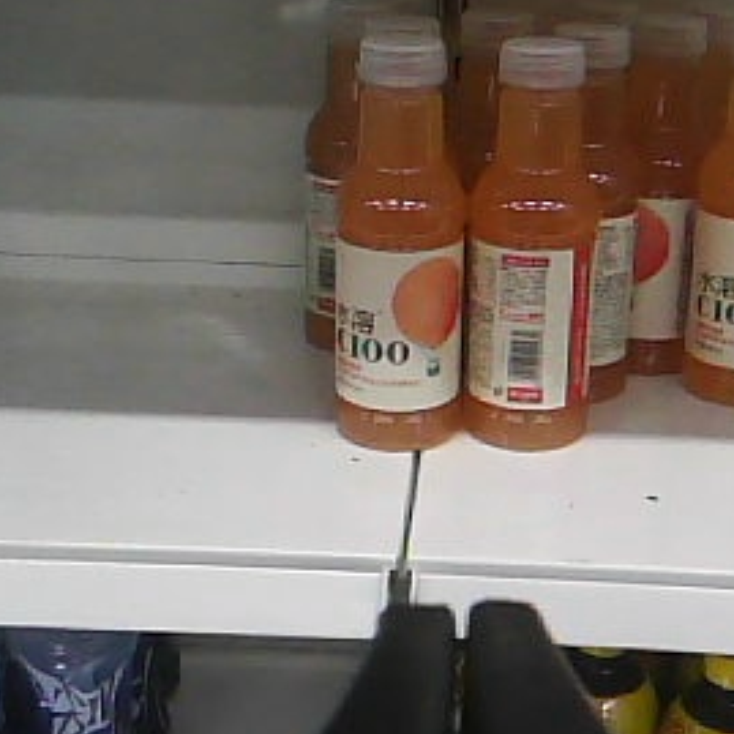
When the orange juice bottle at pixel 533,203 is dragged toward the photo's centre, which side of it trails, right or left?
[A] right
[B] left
A

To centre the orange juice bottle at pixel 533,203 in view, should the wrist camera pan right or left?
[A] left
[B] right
B

